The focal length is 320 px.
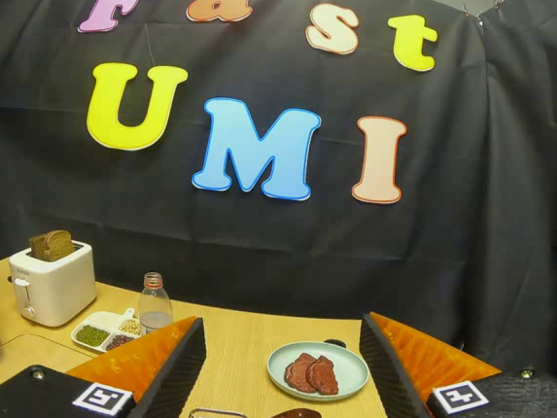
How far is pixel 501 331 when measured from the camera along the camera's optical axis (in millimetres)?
633

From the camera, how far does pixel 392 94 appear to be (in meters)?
0.869

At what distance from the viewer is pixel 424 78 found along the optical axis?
0.865 meters

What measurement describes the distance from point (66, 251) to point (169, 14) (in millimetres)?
900

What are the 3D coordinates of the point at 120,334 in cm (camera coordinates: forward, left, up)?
(53.7, 32.6, -30.1)

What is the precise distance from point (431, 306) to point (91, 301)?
38.16 inches

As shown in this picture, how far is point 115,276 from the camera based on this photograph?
89.0 cm

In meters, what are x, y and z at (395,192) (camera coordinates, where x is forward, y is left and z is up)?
(0.881, -0.346, 0.051)

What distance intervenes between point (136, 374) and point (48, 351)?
56.4cm

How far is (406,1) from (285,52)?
0.579 m

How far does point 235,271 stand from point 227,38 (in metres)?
0.826

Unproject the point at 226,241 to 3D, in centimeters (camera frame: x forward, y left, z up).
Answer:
(89.3, 15.1, -10.8)

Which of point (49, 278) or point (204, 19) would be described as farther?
point (204, 19)

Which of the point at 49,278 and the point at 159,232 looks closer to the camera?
the point at 49,278

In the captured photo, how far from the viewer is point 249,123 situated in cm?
87.1

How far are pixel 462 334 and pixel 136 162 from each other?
1.189 meters

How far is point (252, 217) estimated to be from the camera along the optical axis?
2.916ft

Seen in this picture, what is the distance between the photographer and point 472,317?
735 mm

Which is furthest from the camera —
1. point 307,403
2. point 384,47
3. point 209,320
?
point 384,47

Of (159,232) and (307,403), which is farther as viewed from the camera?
(159,232)

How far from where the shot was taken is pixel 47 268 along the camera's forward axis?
0.478 m

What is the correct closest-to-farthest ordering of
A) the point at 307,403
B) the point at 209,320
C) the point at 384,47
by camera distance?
the point at 307,403
the point at 209,320
the point at 384,47

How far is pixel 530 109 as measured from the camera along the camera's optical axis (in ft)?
2.212
